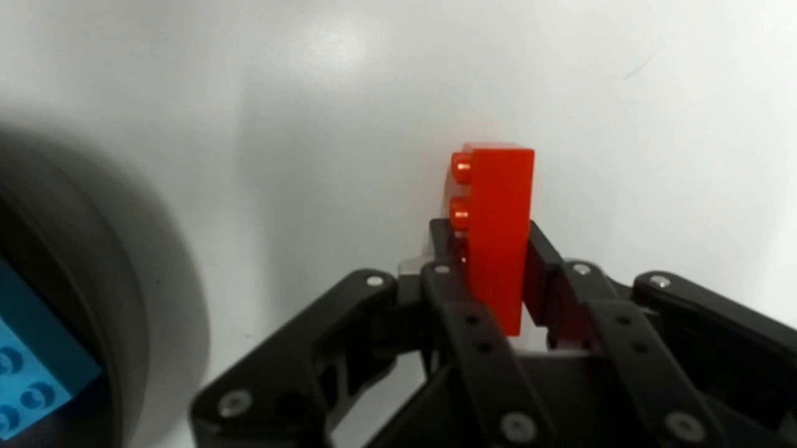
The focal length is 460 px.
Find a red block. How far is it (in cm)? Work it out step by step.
Pixel: (500, 230)
Edge pixels: (455, 237), (527, 241)
Size in the image = √((527 − 455)² + (241 − 237)²) = 72 px
True size ≈ 2.4 cm
Distance = focal length × true size ÷ size in the image = 460 × 2.4 ÷ 72 = 15.3 cm
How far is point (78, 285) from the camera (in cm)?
10.8
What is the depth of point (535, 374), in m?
0.089
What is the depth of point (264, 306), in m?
0.184
